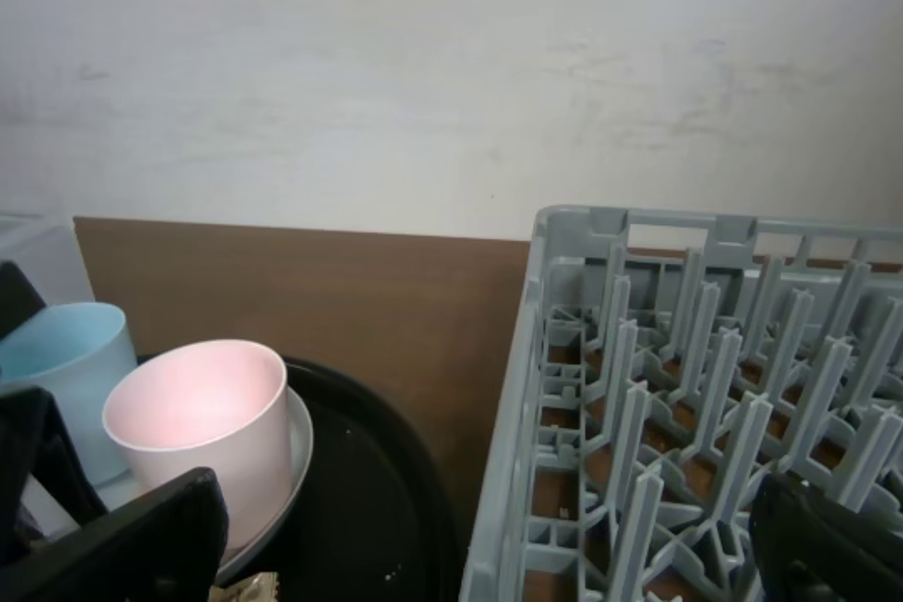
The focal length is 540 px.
If someone crossed the pink cup seen at (196, 408) over to the gripper's opposite side, would it move right or left as seen by the camera?

right

Suppose someone exchanges the positions of the pink cup seen at (196, 408) and the light blue cup seen at (34, 357); where would the pink cup seen at (196, 408) sit relative to the light blue cup seen at (34, 357) in the photo, right or left?

left

If you stood behind the camera looking the way it points, which hand would be on the side of the light blue cup seen at (34, 357): right or left?

left

